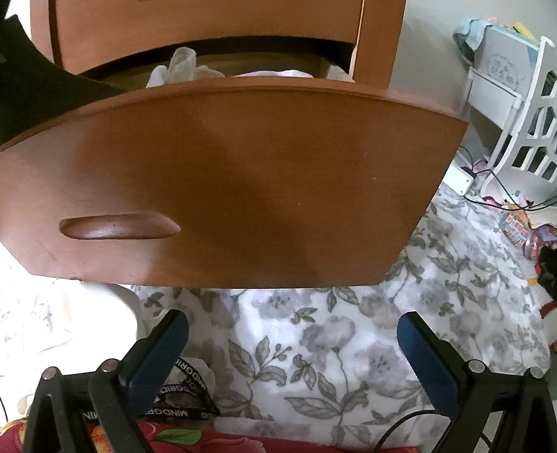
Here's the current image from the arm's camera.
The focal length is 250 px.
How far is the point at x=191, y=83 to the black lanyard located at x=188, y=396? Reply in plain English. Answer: 0.247 m
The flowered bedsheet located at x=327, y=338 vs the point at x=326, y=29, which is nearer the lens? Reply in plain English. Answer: The point at x=326, y=29.
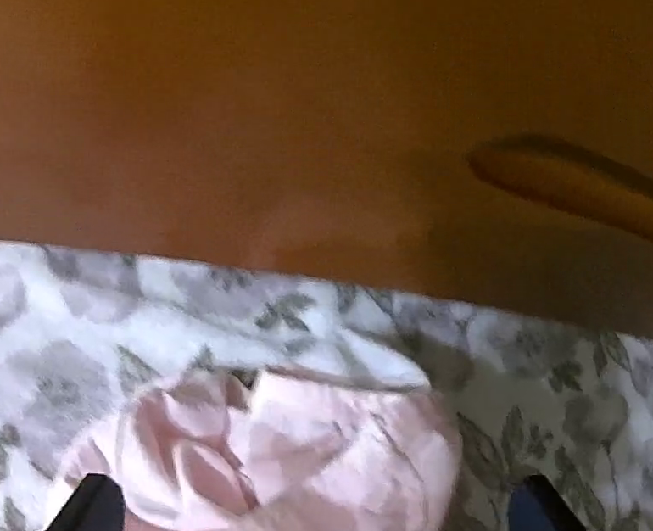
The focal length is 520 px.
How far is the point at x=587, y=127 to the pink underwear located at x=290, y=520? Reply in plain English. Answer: 0.128 m
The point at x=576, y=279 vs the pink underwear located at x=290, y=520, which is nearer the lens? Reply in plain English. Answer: The pink underwear located at x=290, y=520.
